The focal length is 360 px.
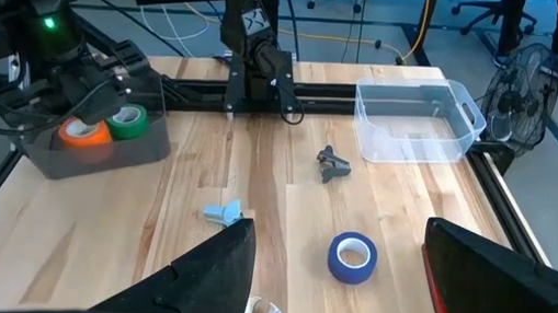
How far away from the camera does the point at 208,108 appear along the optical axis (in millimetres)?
671

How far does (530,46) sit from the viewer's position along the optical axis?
1598 millimetres

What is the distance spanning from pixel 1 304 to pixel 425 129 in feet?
2.202

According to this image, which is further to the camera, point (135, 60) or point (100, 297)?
point (135, 60)

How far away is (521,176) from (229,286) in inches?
85.18

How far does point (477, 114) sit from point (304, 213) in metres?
0.337

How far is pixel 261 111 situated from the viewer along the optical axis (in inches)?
26.03

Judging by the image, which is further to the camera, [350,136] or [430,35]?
[430,35]

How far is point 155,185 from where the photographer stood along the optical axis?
54.4 cm

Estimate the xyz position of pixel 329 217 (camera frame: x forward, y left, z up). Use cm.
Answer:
(50.6, -7.4, -8.8)

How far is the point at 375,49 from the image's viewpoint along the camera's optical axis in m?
2.727

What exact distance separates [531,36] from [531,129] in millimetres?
1648

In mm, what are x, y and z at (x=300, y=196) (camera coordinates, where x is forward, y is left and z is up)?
(533, -34, -61)

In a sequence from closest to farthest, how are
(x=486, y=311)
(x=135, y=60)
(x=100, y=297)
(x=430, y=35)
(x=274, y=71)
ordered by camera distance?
1. (x=486, y=311)
2. (x=100, y=297)
3. (x=135, y=60)
4. (x=274, y=71)
5. (x=430, y=35)

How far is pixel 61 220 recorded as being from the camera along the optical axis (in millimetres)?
498

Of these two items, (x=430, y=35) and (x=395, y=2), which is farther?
(x=395, y=2)

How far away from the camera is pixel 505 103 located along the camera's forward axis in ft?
5.369

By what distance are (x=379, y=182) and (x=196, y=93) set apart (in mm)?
371

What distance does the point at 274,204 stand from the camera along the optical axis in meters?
0.521

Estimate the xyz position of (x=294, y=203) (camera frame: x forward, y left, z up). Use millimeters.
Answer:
(523, -24, -69)

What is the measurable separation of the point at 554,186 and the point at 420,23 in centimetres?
150.7

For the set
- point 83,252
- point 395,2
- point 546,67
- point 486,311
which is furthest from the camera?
point 395,2

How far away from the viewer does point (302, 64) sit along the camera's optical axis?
79.6cm
